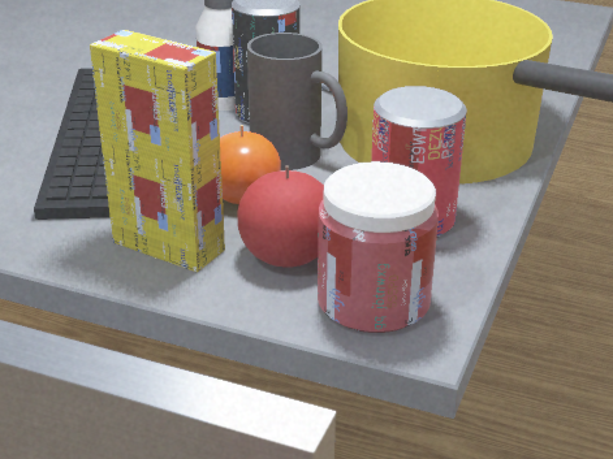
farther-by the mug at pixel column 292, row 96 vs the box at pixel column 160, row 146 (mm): 151
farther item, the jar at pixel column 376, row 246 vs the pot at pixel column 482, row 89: pot
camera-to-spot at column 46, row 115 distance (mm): 1003
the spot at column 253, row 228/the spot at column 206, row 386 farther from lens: spot at column 253, row 228
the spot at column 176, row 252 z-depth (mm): 762
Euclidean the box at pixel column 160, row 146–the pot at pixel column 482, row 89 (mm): 291
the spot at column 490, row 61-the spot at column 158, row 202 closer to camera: spot at column 158, row 202
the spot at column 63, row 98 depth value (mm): 1039
